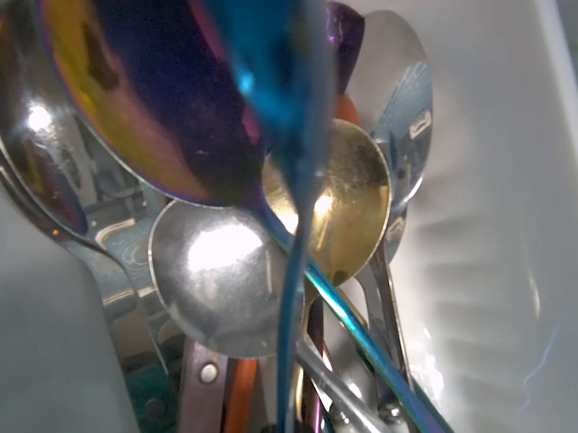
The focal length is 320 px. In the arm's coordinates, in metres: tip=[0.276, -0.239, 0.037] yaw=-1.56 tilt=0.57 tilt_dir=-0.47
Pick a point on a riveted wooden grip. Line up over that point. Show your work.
Riveted wooden grip: at (206, 388)
Where the gripper would land: (267, 394)
Error right in the image ≈ -0.023 m
Error up in the image ≈ 0.013 m
Image right, in the arm's axes = (cos(yaw), sin(yaw)) = (cos(-1.56), sin(-1.56)) = (0.011, -1.000)
Image up, in the arm's axes = (-sin(yaw), cos(yaw)) = (1.000, 0.011)
Move = error right × image right + error up × image up = -0.023 × (0.011, -1.000) + 0.013 × (1.000, 0.011) = (0.013, 0.023) m
Goal = tip + move = (0.276, -0.239) + (0.013, 0.023) = (0.289, -0.216) m
Length of the move = √(0.013² + 0.023²) = 0.026 m
Already lined up (within 0.02 m)? 0.026 ≥ 0.02, so no
